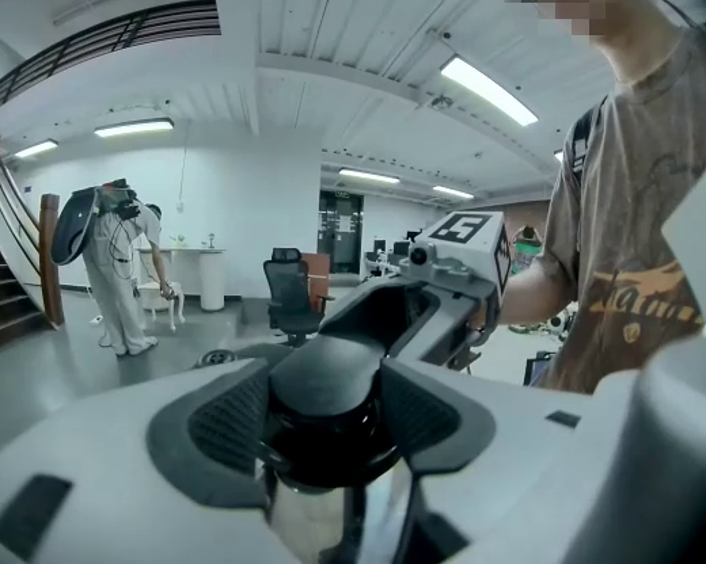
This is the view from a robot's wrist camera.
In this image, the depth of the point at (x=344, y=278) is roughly 538.7 cm.
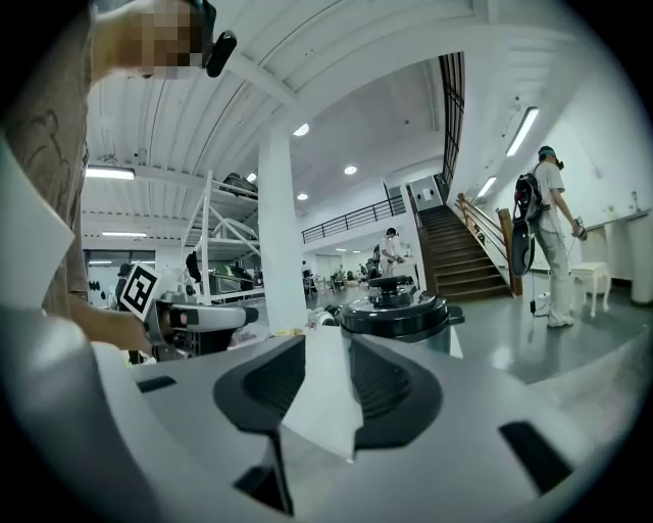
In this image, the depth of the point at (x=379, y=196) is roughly 652.3 cm.
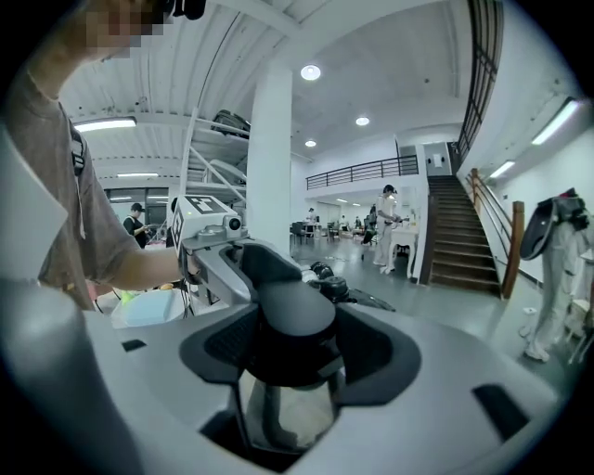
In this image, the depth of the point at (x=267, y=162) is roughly 88.4 cm.
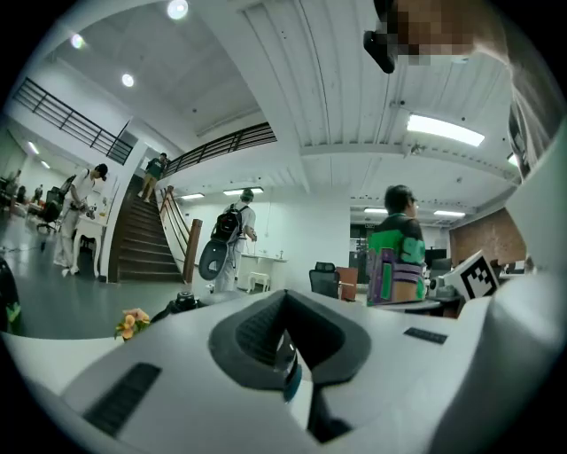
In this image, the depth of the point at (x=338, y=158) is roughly 211.8 cm.
